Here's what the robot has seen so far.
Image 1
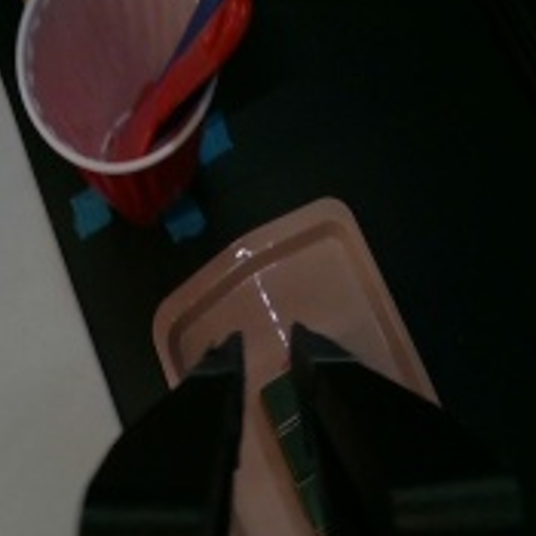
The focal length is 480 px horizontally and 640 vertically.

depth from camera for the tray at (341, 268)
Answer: 0.327 m
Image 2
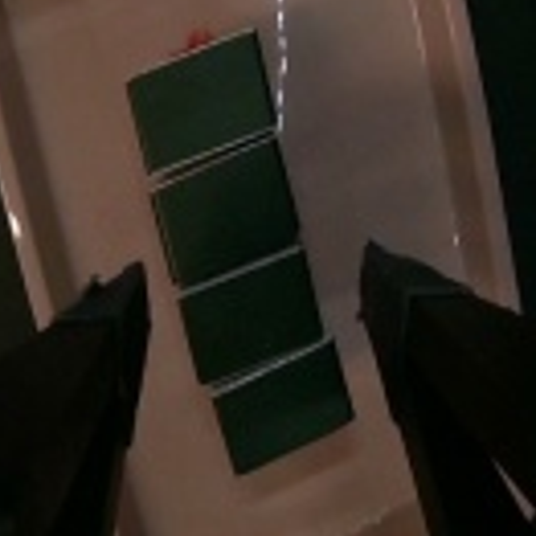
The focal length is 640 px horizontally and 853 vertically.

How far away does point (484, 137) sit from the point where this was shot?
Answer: 0.201 m
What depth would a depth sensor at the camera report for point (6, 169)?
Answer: 0.194 m
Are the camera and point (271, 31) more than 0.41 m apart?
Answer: no
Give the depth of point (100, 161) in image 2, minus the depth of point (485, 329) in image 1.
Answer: -0.132 m
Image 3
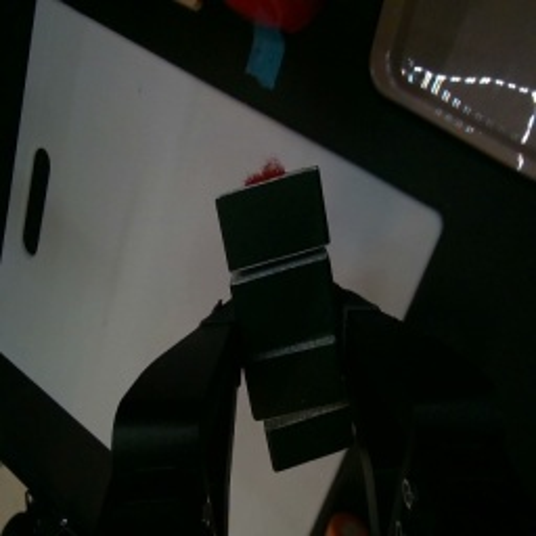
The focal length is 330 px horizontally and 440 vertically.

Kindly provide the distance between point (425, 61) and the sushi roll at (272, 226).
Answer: 0.164 m
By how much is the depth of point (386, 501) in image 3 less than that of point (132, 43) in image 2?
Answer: 0.098 m
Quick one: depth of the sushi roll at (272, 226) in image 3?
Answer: 0.108 m
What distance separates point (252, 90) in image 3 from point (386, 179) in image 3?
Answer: 0.110 m
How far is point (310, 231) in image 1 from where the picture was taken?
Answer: 0.326 m
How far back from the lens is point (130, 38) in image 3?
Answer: 0.275 m
